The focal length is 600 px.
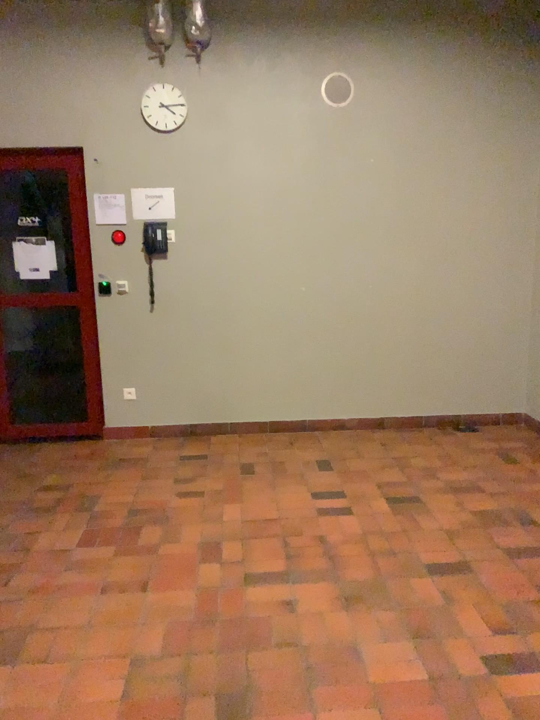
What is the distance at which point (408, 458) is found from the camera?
3.96 metres

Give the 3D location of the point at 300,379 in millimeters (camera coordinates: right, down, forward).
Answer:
(244, 210, 4543)

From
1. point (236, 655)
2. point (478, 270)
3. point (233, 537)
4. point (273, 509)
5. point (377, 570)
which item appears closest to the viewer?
point (236, 655)

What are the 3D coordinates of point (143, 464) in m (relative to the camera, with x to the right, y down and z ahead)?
(-0.83, 0.74, 3.96)

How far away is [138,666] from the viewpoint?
2.08 m

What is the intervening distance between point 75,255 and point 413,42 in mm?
2787

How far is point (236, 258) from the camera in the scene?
434 cm

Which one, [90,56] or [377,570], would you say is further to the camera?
[90,56]

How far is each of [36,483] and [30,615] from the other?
4.58 feet

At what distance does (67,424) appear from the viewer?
15.0 ft

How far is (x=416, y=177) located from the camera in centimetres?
429

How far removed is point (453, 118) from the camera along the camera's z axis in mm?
4234

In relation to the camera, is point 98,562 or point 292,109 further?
point 292,109

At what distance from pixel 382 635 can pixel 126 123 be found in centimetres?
352

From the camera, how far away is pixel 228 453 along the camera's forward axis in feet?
13.6

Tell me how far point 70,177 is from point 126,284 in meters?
0.82

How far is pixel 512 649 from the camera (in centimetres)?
213

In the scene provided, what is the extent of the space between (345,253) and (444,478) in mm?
1739

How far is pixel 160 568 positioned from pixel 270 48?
3.37 m

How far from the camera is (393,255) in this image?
14.4 feet

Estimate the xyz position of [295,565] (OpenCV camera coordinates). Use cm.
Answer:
(12, 97, 271)

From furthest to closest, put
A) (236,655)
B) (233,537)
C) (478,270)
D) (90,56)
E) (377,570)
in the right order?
(478,270) > (90,56) > (233,537) > (377,570) > (236,655)

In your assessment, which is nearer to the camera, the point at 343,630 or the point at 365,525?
the point at 343,630
